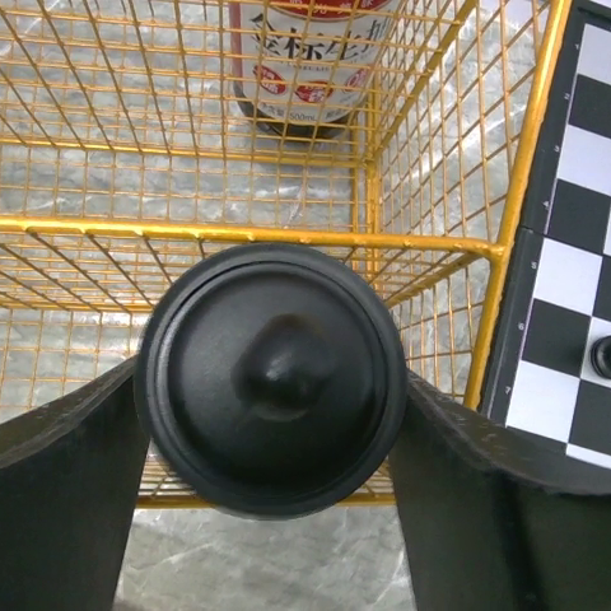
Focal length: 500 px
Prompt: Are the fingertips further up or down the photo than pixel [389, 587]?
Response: up

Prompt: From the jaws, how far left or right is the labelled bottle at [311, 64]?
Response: right by 1.2 centimetres

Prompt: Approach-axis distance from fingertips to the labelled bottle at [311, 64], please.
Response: roughly 9.7 centimetres

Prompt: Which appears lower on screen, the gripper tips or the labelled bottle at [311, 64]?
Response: the gripper tips

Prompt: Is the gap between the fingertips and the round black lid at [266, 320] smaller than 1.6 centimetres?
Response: no

